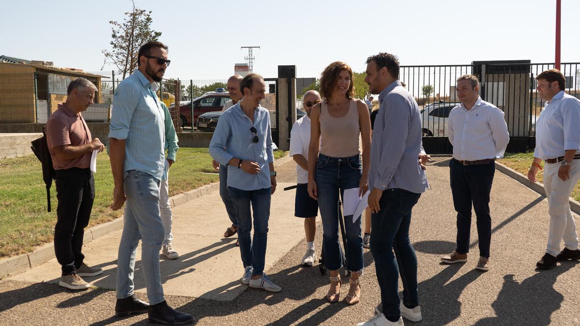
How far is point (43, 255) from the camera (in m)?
5.445
